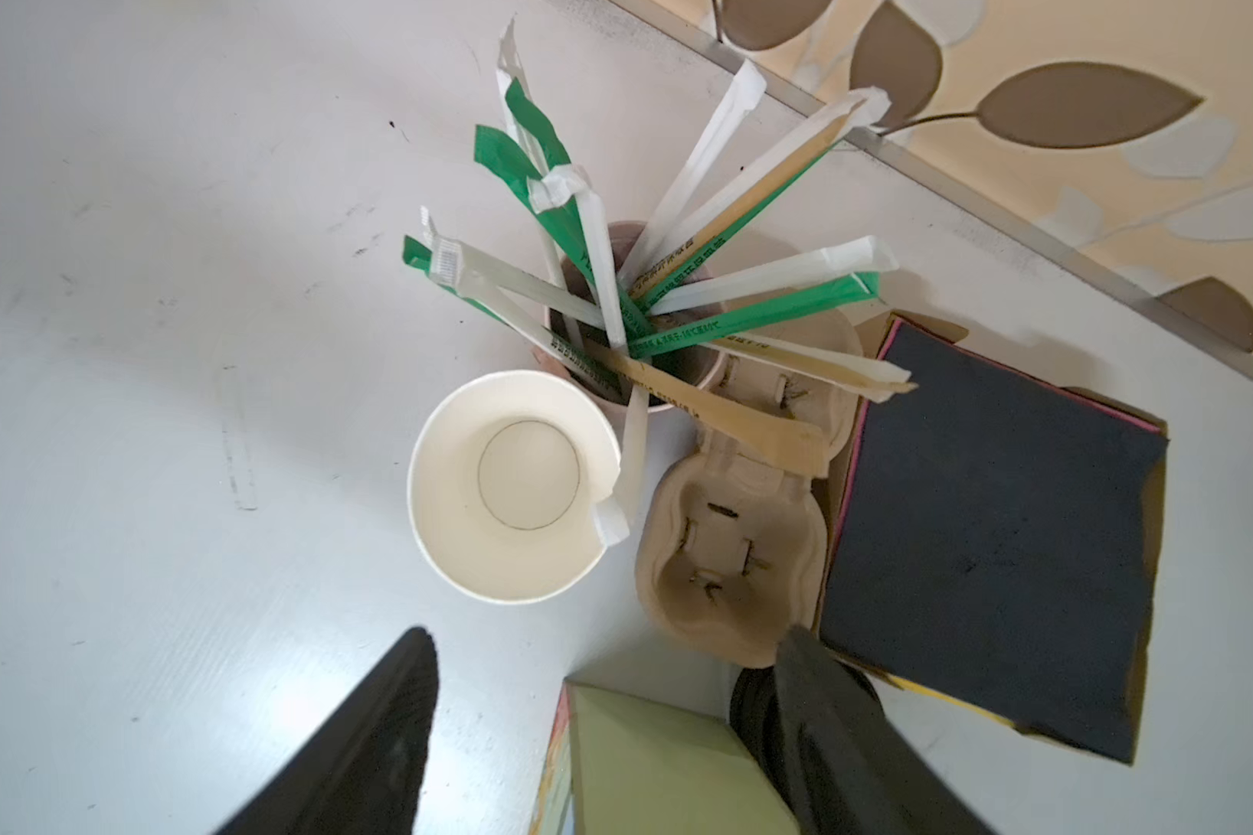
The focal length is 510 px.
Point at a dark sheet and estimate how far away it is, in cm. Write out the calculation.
Position in the image: (990, 588)
Edge pixels: (958, 698), (1062, 390)
Apparent span = sqrt((1062 - 958)^2 + (698 - 390)^2) = 325 px
True span ≈ 20.0 cm
Distance = focal length * true span / apparent span = 510 * 20.0 / 325 = 31.4 cm
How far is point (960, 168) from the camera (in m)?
0.440
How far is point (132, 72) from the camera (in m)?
0.379
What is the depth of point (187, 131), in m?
0.375
